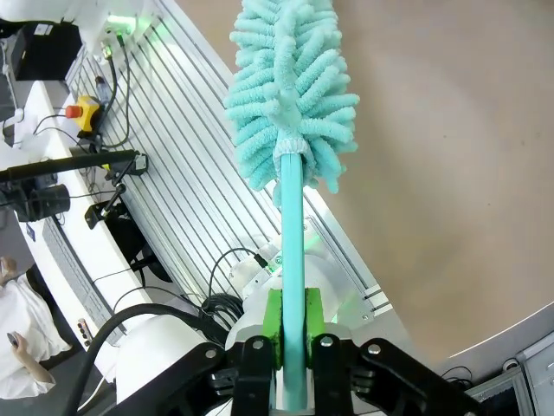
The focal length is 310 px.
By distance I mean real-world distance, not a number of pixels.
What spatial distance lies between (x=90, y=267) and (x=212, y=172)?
1.512 ft

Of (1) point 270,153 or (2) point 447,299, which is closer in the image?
(1) point 270,153

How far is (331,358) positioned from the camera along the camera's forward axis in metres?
0.09

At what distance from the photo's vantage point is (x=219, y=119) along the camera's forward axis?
60.8 centimetres

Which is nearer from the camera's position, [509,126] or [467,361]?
[509,126]

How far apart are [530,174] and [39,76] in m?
2.51

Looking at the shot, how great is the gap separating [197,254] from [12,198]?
0.72m

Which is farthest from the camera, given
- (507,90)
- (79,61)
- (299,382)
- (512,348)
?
(512,348)

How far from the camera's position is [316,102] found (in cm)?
13.6

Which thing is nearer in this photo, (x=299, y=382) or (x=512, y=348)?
(x=299, y=382)

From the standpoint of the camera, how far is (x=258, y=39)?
150 mm

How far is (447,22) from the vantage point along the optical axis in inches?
11.31

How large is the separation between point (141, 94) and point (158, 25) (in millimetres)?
175

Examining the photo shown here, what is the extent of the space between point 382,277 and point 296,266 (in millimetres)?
314

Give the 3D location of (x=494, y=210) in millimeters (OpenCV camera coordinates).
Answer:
(271, -6, 320)

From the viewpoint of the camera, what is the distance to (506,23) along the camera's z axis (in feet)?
0.83

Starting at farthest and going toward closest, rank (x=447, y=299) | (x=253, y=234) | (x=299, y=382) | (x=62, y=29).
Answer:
(x=62, y=29) > (x=253, y=234) > (x=447, y=299) > (x=299, y=382)

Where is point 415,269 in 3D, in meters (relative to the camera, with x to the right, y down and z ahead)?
(0.185, 0.072, 0.380)

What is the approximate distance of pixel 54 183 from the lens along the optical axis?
0.75 meters

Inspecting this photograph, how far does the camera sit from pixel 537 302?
0.31 metres

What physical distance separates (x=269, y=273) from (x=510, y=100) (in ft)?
1.55

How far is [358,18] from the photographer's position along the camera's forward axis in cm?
33.0

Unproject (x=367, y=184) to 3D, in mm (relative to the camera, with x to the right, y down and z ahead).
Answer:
(116, -39, 382)
